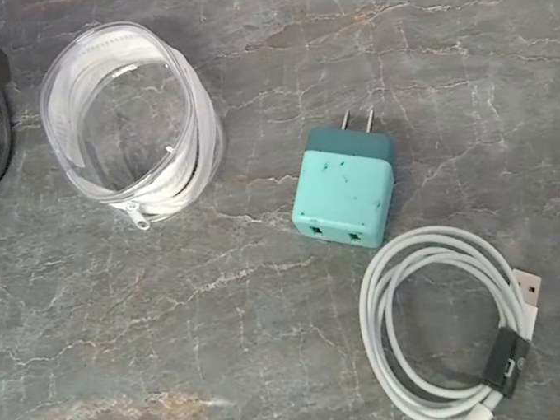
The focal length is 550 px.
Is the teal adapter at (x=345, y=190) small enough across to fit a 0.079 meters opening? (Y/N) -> Y.
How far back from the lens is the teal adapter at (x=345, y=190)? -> 0.249 meters.
